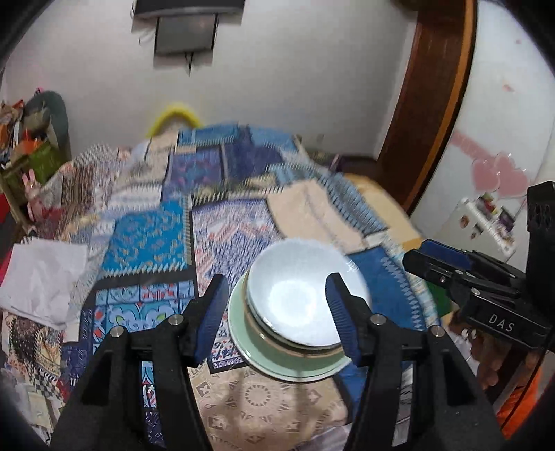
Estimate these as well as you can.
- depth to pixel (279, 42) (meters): 1.15
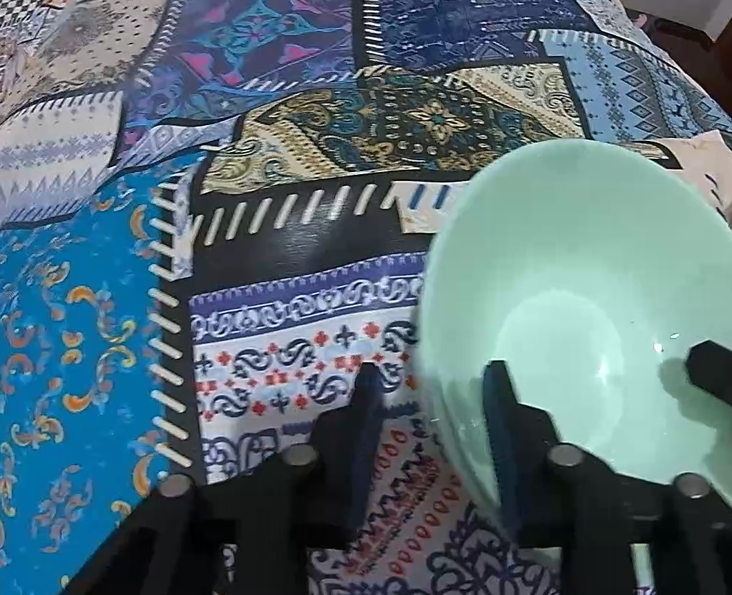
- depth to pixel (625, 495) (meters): 0.06
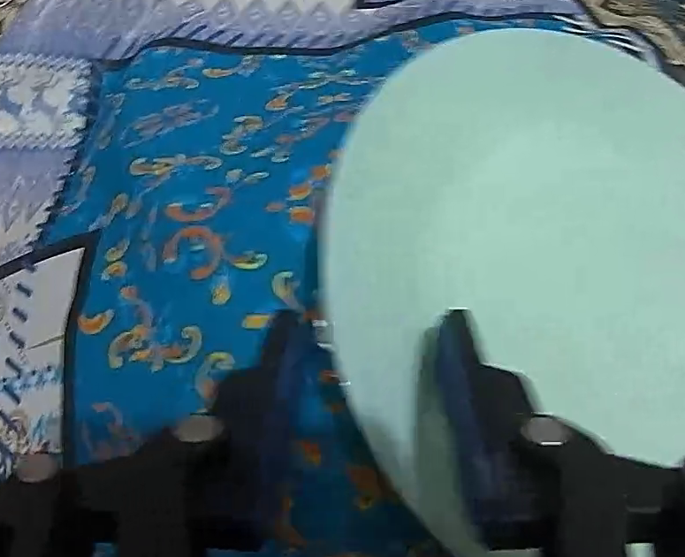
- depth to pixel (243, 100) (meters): 0.22
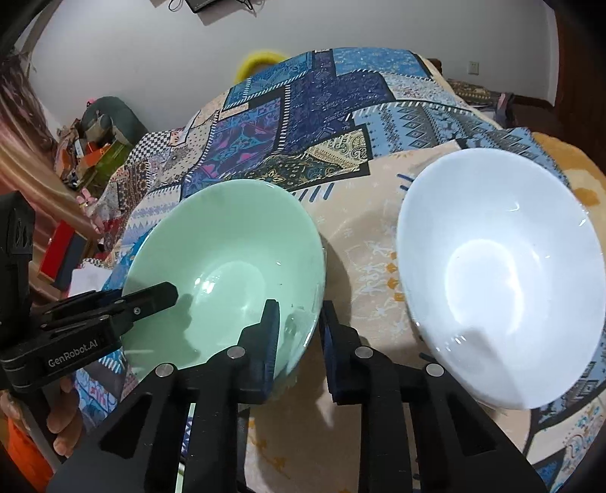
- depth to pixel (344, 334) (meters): 0.09
